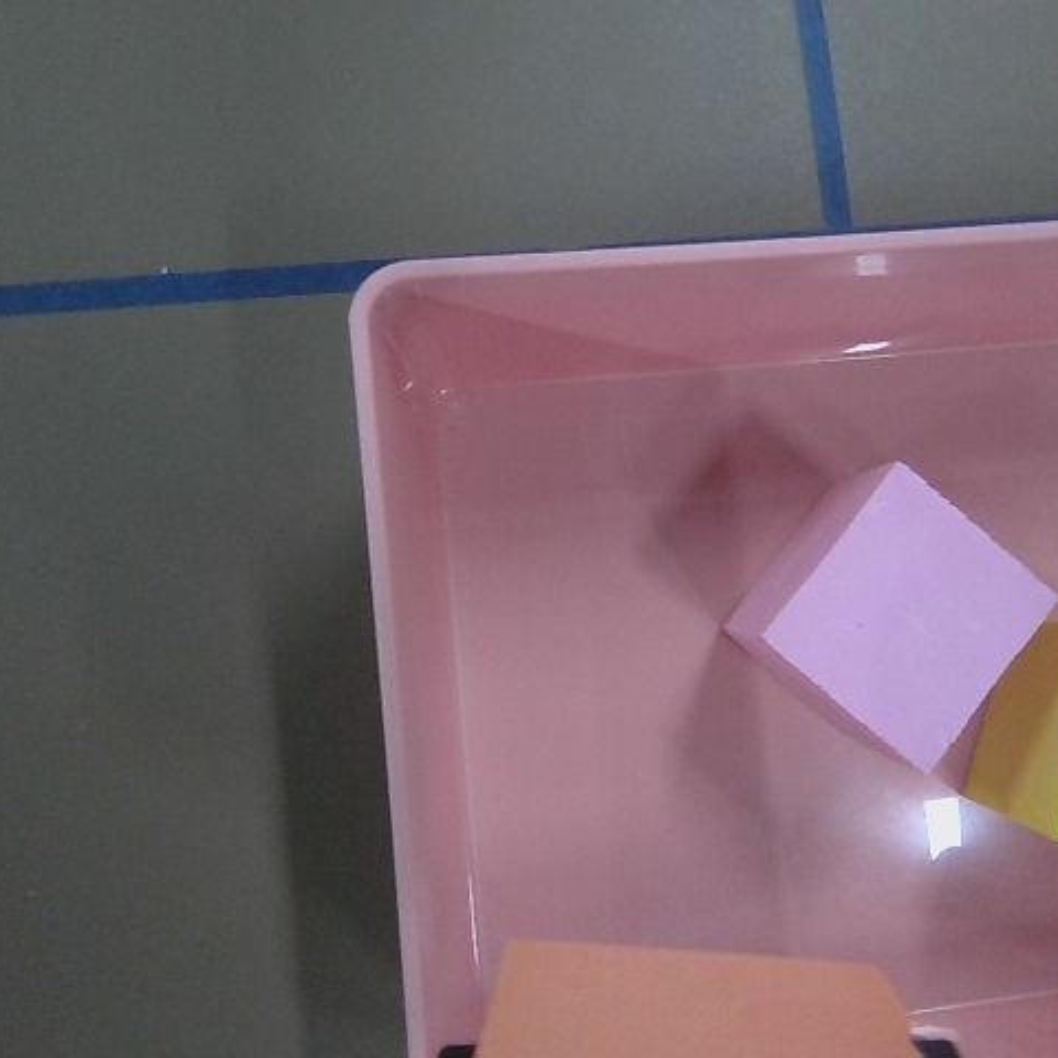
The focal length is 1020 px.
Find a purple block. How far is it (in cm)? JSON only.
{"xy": [891, 611], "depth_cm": 28.9}
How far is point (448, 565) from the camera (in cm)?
33.5
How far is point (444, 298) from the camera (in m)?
0.255
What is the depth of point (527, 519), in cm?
33.8
